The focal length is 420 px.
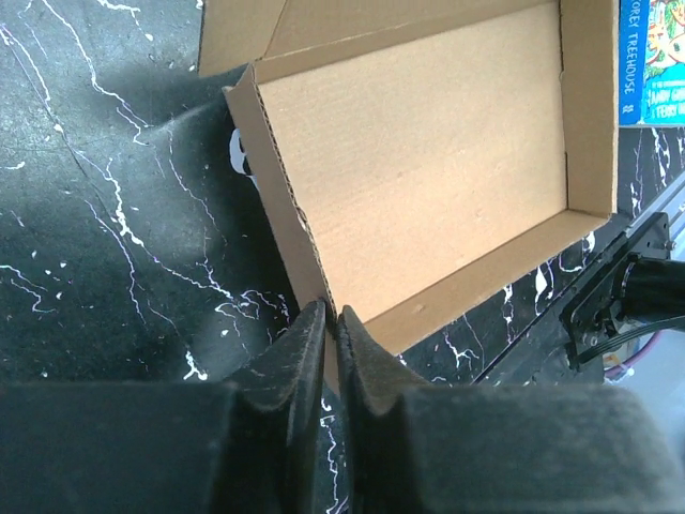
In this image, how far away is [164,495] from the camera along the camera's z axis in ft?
0.10

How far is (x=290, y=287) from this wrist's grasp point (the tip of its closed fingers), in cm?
5.9

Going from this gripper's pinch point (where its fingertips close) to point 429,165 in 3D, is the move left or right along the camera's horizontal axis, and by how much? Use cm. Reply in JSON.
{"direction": "right", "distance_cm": 5.2}

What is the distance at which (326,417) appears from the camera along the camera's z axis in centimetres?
22.7

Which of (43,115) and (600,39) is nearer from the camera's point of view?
(43,115)

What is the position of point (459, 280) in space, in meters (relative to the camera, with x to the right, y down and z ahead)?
(0.070, 0.011, 0.236)

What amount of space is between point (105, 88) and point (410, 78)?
0.14 metres

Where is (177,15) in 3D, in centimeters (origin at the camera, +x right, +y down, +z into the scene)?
(-6.1, -9.4, 16.0)

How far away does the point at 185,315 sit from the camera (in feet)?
0.58

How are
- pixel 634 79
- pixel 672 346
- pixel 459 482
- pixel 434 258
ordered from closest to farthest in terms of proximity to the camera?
pixel 459 482 < pixel 434 258 < pixel 634 79 < pixel 672 346

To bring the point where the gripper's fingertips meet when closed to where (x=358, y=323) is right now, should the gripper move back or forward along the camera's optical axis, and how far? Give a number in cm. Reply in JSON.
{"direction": "back", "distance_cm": 3.0}

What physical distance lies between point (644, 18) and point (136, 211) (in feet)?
1.32

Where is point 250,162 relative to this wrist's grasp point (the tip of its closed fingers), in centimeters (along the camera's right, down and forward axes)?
(-3.2, -5.9, 2.2)

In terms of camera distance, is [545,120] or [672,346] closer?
[545,120]

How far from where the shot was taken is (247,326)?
19.4cm

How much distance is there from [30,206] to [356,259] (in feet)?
0.44

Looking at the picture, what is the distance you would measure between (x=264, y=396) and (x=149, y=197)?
0.402 feet

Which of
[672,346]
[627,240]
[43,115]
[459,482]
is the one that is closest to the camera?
[459,482]

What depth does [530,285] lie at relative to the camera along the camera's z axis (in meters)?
0.32

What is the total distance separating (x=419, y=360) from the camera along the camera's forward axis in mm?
262

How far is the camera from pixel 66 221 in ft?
0.49

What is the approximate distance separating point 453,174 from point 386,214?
49 millimetres

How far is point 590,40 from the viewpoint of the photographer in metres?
0.24

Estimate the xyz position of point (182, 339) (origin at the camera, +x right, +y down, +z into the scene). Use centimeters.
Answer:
(-6.5, 3.4, 17.8)

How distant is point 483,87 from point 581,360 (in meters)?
0.27

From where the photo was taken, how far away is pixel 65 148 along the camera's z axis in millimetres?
146

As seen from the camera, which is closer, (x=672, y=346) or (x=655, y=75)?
(x=655, y=75)
